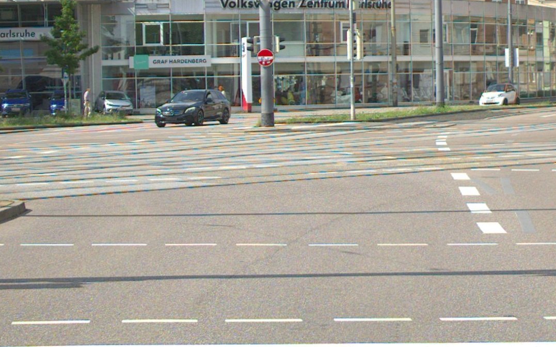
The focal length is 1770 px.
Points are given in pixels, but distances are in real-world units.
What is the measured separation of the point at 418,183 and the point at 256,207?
186 inches

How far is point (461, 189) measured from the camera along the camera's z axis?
84.6 feet

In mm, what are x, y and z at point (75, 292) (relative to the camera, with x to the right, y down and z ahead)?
(-1528, 889, 13394)

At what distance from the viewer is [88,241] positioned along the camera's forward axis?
18.0 m

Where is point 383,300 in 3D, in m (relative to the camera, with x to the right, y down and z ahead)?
(0.77, 0.92, 12.96)

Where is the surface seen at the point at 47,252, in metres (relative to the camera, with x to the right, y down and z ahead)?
(-2.18, 0.74, 16.77)

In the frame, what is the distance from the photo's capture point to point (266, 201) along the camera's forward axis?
23.6m

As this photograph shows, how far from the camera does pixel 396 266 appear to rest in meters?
15.6

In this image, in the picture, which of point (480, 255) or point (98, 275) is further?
point (480, 255)

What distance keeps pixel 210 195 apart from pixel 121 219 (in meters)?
3.85

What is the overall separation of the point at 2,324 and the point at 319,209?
36.0 ft

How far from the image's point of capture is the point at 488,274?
48.8 feet

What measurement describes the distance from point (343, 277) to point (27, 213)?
23.5 ft

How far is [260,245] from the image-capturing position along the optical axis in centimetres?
1754

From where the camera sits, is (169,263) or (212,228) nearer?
(169,263)

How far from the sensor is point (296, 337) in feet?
36.1

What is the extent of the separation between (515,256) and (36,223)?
19.4 feet

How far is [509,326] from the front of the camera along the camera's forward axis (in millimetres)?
11495

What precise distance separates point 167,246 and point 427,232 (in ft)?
10.6

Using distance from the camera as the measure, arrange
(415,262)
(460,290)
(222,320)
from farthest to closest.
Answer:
(415,262) → (460,290) → (222,320)

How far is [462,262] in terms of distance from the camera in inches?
627

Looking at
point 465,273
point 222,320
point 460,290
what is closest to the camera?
point 222,320

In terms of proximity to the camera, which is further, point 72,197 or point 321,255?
point 72,197
